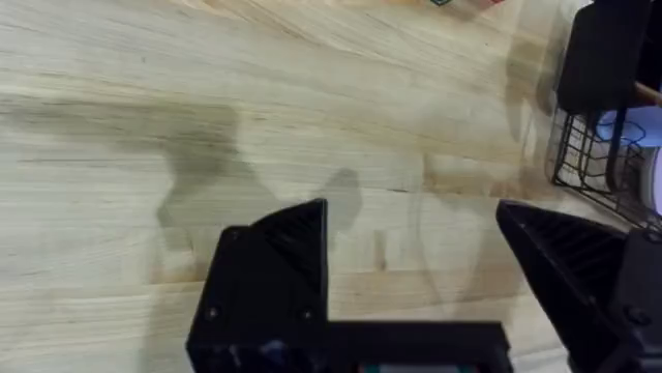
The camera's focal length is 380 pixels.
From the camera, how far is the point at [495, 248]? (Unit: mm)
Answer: Relative to the camera, the point at [495, 248] sits at a depth of 504 millimetres.
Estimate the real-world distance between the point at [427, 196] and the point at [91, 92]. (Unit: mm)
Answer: A straight line from the point at [427, 196] to the point at [91, 92] would be 347 millimetres long.
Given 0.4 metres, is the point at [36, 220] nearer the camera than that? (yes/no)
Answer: Yes.
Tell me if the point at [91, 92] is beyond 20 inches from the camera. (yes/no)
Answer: No.
